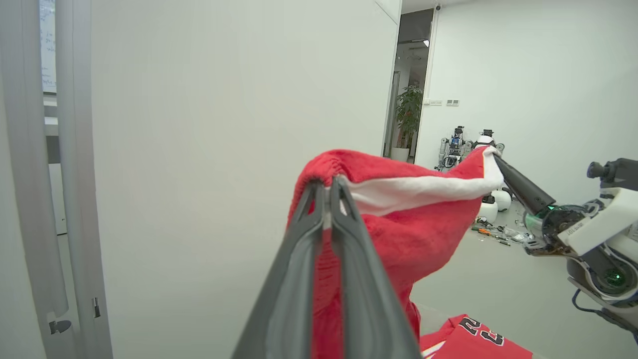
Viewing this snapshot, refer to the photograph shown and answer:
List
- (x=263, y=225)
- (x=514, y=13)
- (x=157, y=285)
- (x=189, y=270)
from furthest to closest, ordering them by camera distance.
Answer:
1. (x=514, y=13)
2. (x=263, y=225)
3. (x=189, y=270)
4. (x=157, y=285)

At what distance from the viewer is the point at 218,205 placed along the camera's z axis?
509 mm

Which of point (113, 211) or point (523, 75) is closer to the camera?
point (113, 211)

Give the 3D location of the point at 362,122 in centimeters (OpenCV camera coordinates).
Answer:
(16.3, -18.5, 92.0)

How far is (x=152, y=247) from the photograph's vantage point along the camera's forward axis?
1.377 ft

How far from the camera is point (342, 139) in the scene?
0.830 meters

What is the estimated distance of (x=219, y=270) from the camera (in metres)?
0.535

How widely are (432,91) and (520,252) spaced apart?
2584 millimetres

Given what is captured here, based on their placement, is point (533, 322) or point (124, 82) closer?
point (124, 82)

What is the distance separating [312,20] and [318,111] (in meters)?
0.236

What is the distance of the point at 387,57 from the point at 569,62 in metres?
3.043

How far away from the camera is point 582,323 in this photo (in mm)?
1094

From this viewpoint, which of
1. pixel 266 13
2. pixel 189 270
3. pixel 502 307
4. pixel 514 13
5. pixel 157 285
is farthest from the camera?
pixel 514 13

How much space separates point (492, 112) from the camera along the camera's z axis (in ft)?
10.258

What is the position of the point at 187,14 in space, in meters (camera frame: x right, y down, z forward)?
(-0.224, -0.265, 0.400)

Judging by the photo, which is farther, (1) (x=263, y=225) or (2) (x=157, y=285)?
(1) (x=263, y=225)

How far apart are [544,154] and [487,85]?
3.576 ft

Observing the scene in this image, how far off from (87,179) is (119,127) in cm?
8.7

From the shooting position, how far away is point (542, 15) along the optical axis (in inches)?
104.00

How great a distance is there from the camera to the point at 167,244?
44.0 centimetres

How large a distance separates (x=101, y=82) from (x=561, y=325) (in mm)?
1867

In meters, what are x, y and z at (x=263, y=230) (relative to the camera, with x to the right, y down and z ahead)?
(-0.143, 0.150, 0.617)

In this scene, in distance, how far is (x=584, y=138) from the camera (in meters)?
2.531
